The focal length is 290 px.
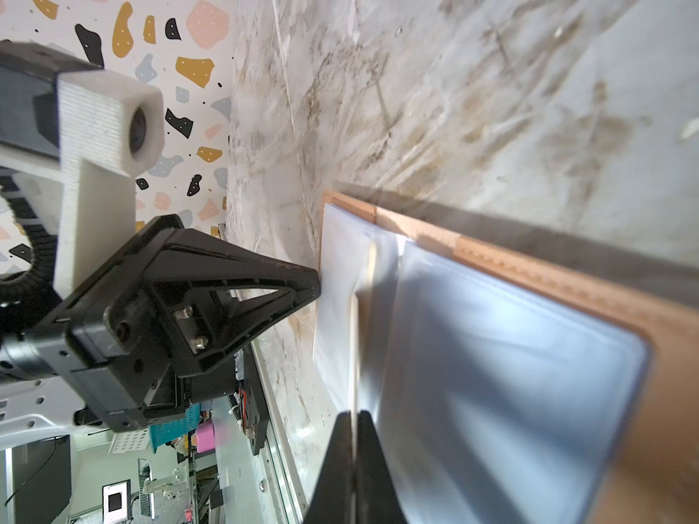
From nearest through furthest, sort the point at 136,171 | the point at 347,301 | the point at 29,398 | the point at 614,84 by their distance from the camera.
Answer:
the point at 614,84 → the point at 136,171 → the point at 347,301 → the point at 29,398

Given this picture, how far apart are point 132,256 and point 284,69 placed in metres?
0.187

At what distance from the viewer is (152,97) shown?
11.3 cm

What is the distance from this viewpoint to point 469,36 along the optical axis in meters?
0.091

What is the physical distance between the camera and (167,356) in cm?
14.9

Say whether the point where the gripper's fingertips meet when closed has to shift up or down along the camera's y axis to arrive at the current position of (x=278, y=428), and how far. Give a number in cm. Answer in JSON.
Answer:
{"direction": "down", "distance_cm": 9.8}

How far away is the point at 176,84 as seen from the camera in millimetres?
474

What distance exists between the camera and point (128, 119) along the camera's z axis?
10.1 cm

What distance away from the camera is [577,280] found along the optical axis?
0.063 metres

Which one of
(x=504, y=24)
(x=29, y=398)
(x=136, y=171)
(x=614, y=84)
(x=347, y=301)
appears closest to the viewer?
(x=614, y=84)

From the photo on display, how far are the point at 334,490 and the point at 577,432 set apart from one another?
2.05 inches

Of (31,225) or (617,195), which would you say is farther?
(31,225)

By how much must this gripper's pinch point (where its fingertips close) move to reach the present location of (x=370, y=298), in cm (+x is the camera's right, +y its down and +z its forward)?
(0.7, -3.6, 2.9)

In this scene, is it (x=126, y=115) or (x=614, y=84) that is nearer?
(x=614, y=84)

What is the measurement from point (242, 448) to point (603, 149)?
0.513 meters

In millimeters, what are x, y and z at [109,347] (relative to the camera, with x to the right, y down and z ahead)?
(-88, 29, 110)

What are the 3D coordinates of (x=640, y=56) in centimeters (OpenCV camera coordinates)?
(5.9, -3.8, 5.8)

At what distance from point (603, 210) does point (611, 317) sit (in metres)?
0.023

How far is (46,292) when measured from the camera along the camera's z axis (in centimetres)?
13.2

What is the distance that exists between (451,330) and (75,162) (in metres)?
0.135

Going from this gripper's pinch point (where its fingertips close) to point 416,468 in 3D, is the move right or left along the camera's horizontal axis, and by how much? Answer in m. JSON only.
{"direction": "right", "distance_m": 0.021}

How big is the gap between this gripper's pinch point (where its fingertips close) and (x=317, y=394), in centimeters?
11.4

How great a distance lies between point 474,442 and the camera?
0.080 metres

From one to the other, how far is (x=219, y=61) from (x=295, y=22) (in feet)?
1.134

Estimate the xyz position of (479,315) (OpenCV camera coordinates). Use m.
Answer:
(0.035, 0.014, 0.079)

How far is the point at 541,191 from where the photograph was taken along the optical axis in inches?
2.92

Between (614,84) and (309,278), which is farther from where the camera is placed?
(309,278)
